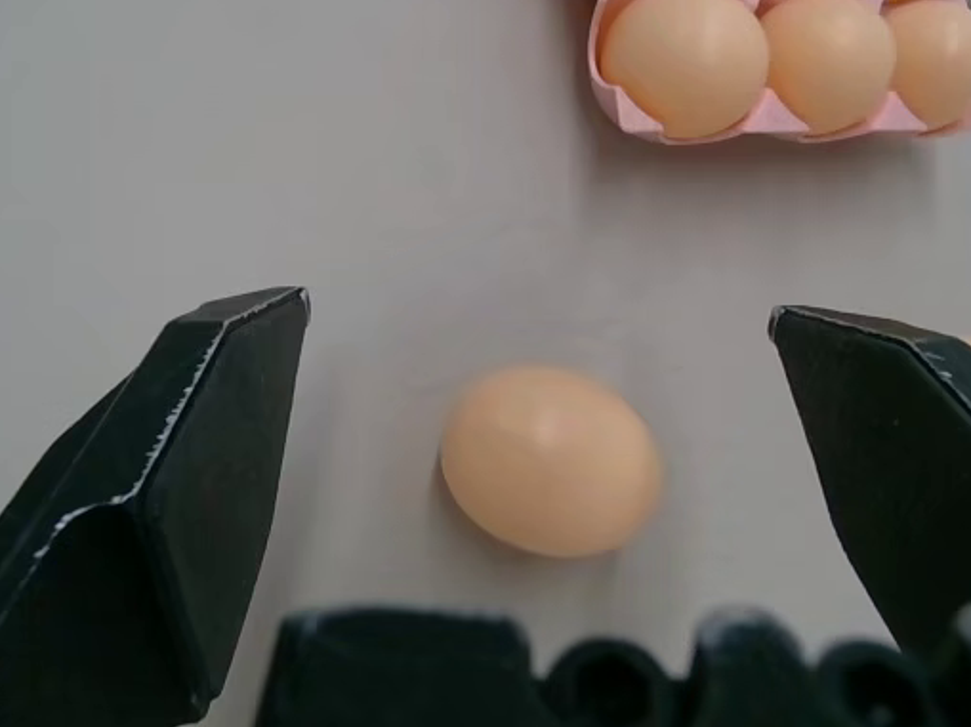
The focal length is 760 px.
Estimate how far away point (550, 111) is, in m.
0.204
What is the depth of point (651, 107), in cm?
18.5
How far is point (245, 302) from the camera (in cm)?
9.0
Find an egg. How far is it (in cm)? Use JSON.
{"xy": [548, 460], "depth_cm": 13.6}
